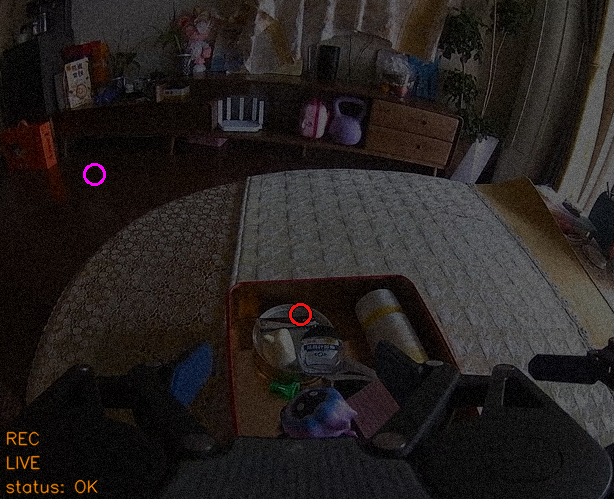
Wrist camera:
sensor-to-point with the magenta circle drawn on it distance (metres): 1.55
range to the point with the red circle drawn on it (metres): 0.31
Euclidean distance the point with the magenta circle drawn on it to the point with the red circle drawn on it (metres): 1.80
